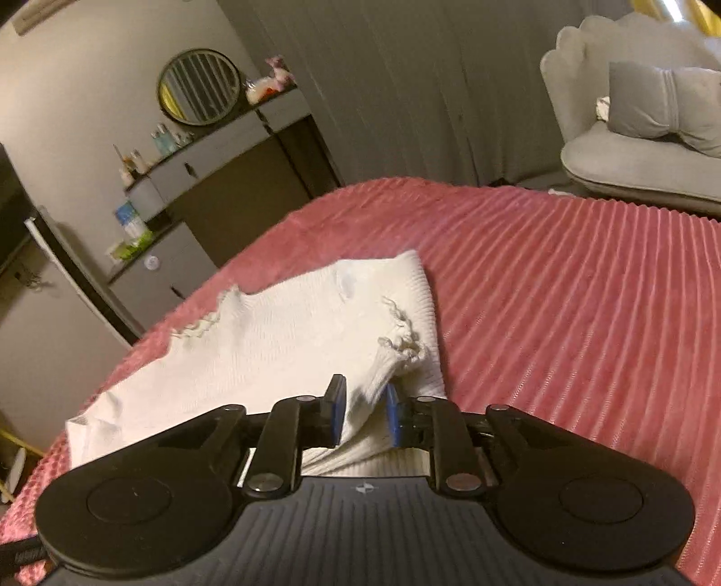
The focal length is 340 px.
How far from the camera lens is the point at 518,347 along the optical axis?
0.575 feet

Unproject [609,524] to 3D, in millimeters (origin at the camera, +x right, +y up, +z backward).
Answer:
(41, -37, -36)

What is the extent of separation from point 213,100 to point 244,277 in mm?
1494

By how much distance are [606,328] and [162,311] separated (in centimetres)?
137.6

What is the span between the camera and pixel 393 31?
81.3 centimetres

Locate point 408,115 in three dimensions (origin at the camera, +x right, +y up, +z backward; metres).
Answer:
(0.150, 0.668, -1.050)

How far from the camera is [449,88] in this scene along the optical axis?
871 mm

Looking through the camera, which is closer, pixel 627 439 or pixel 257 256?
pixel 627 439

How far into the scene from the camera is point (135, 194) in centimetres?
104.8

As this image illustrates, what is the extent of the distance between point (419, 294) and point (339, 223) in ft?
0.710

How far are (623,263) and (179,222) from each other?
1.330 metres

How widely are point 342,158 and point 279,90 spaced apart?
0.493 meters

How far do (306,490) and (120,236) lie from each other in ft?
5.516

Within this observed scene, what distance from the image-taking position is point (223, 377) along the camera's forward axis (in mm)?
266

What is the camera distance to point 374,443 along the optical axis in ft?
0.458

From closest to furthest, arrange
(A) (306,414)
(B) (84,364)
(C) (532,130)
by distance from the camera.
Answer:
(A) (306,414) < (C) (532,130) < (B) (84,364)

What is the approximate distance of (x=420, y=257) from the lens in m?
0.277

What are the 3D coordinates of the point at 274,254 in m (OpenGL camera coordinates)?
(-0.118, 0.065, -0.419)

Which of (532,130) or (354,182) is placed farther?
(354,182)

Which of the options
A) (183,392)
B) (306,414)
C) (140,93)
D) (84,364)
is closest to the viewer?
(306,414)

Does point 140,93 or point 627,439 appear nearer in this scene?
point 627,439

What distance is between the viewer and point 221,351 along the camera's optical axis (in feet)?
0.962

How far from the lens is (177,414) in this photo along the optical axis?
0.237 metres
